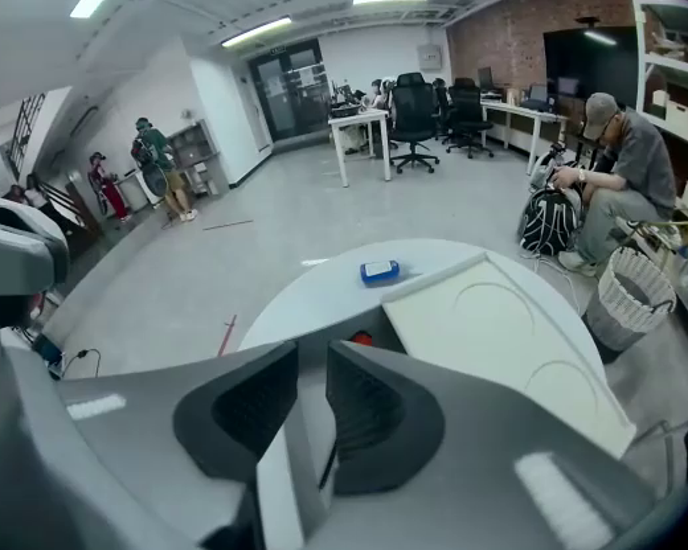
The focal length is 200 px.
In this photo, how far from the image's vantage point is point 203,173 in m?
2.473

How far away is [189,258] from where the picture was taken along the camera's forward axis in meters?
1.633

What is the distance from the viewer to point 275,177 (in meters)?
2.851

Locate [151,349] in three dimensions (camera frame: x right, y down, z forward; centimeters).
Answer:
(-126.4, 56.4, 97.6)

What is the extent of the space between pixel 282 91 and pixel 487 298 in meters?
5.307

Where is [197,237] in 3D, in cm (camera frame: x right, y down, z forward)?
(-167.9, -39.9, 191.8)

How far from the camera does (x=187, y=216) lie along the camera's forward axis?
7.551ft

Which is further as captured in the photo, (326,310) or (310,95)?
(310,95)

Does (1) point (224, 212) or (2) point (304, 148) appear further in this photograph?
(2) point (304, 148)

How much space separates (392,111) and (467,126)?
44.76 inches

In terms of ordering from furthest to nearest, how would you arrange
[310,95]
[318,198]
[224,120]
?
[310,95], [224,120], [318,198]

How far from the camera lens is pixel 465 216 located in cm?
146.7

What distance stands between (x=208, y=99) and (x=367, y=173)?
2.866 m

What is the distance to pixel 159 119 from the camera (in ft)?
6.100

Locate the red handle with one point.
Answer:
(359, 339)

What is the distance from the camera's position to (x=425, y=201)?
1.689 meters

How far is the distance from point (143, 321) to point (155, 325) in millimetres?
194

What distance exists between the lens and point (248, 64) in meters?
2.730
